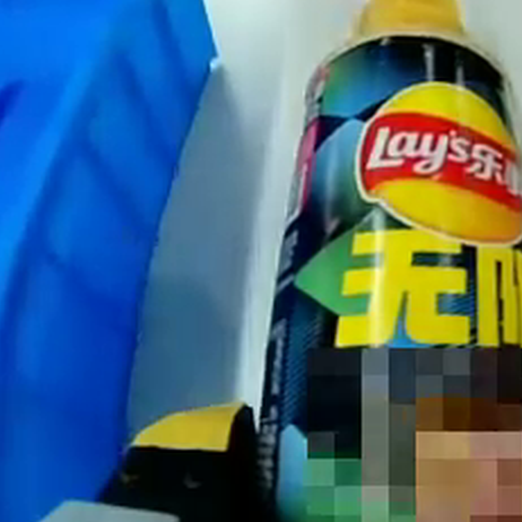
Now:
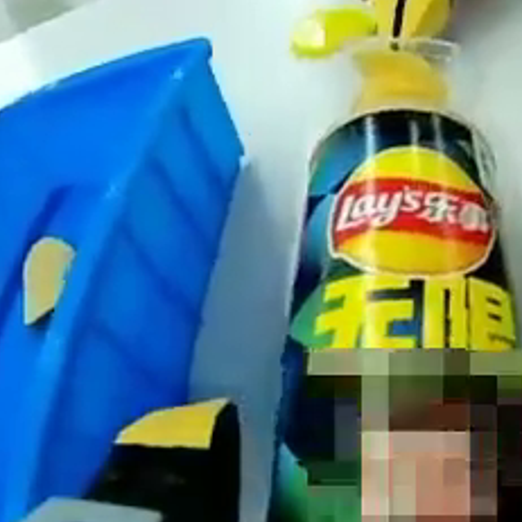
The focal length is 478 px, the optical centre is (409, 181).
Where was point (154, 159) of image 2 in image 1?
[124, 59]
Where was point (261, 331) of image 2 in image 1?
[221, 256]
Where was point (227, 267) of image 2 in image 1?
[188, 183]
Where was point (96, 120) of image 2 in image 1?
[59, 10]
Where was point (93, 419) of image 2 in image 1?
[38, 356]
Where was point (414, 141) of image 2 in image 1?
[433, 68]
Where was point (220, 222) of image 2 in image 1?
[184, 131]
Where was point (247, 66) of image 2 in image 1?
out of view
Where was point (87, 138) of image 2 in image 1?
[47, 29]
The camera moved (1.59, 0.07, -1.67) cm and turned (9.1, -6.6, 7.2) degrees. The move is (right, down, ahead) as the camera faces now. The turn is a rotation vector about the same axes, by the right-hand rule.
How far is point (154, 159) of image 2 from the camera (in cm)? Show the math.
Match in image 1: (124, 59)
Lens distortion: too large to triangulate
Depth ≈ 15.4 cm
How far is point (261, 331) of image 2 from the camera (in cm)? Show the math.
Match in image 1: (221, 256)
Lens distortion: too large to triangulate
Depth ≈ 17.5 cm
